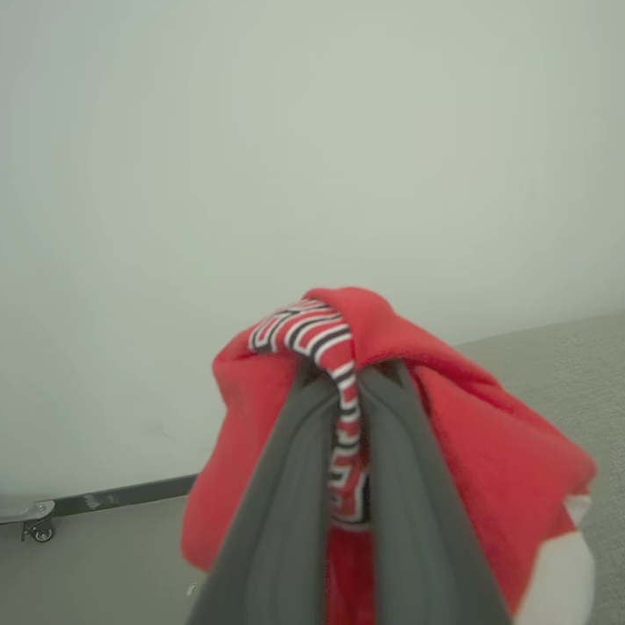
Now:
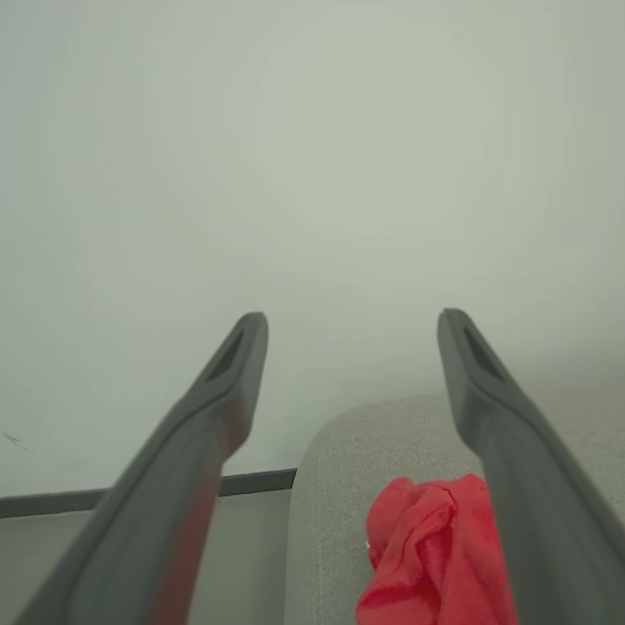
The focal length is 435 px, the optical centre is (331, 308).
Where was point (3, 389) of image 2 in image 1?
[145, 388]
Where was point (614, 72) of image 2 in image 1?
[614, 64]
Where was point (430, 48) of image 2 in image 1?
[458, 72]
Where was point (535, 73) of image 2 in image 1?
[546, 77]
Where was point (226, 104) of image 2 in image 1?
[306, 140]
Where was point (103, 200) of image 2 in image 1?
[219, 225]
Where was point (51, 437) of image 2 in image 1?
[182, 426]
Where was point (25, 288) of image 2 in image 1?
[163, 301]
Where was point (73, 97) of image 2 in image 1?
[195, 151]
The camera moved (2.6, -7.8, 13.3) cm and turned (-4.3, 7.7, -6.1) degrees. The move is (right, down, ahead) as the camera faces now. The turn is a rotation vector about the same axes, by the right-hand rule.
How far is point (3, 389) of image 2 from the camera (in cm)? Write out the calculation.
In image 1: (145, 388)
Lens distortion: too large to triangulate
Depth ≈ 65.9 cm
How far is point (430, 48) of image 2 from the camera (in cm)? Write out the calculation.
In image 1: (458, 72)
Lens distortion: small
Without the rotation = (458, 72) rotated by (4.3, -7.7, 6.1) degrees = (427, 49)
Shift in x = 427 - 430 = -3 px, too small to triangulate
Depth ≈ 48.2 cm
